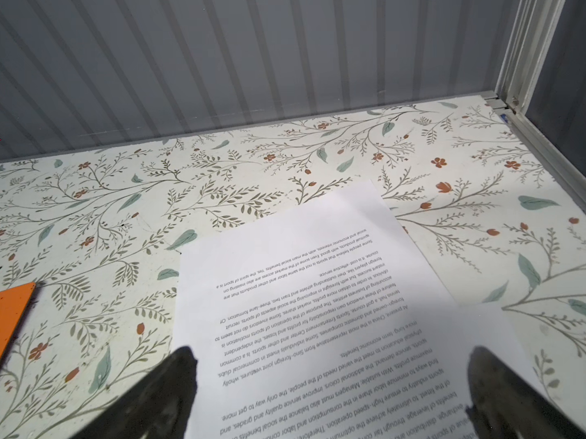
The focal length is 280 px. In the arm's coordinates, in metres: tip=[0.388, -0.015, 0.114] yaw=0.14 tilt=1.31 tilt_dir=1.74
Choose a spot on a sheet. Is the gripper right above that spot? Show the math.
Sheet: pixel (331, 338)
Going straight down, the gripper lands at: (351, 435)
Error right in the image ≈ -0.012 m
Error up in the image ≈ 0.053 m
Image right, in the arm's axes = (cos(yaw), sin(yaw)) = (cos(0.14), sin(0.14)) = (0.990, 0.140)
Image up, in the arm's axes = (-sin(yaw), cos(yaw)) = (-0.140, 0.990)
Move = error right × image right + error up × image up = -0.012 × (0.990, 0.140) + 0.053 × (-0.140, 0.990) = (-0.019, 0.051) m
Target = tip + move = (0.388, -0.015) + (-0.019, 0.051) = (0.369, 0.036) m
Length of the move = √((-0.019)² + 0.051²) = 0.054 m
Lined up (within 0.02 m)? 0.054 ≥ 0.02, so no
